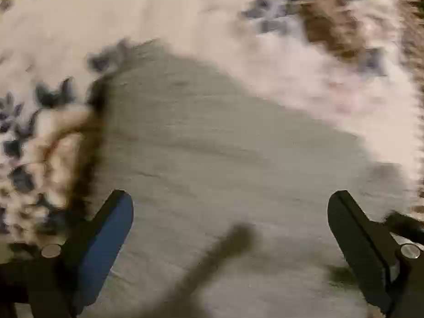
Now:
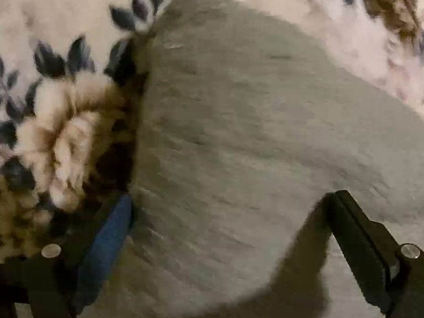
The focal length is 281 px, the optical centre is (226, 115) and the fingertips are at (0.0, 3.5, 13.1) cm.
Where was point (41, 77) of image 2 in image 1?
[40, 107]
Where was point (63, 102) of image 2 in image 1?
[56, 125]
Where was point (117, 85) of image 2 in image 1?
[96, 113]
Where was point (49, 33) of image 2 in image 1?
[45, 75]
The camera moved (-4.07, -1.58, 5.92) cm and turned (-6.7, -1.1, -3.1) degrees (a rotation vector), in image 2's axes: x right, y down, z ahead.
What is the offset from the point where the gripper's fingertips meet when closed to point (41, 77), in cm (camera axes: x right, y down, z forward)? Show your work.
Same point in image 1: (40, 107)
Lens distortion: too large to triangulate
Depth by eye ≈ 15.3 cm
Right of the camera ≈ -12.1 cm
Down from the camera ≈ -2.5 cm
Offset = (right, down, depth) − fingertips = (-12.1, -2.5, 15.3) − (0.0, 3.5, 13.1) = (-12.1, -6.0, 2.2) cm
If I closed now, would that point be between the fingertips? no
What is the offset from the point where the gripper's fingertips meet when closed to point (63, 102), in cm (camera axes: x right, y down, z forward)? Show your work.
Same point in image 1: (56, 125)
Lens distortion: too large to triangulate
Depth by eye ≈ 16.1 cm
Right of the camera ≈ -10.7 cm
Down from the camera ≈ -0.9 cm
Offset = (right, down, depth) − fingertips = (-10.7, -0.9, 16.1) − (0.0, 3.5, 13.1) = (-10.7, -4.4, 3.0) cm
If I closed now, would that point be between the fingertips? no
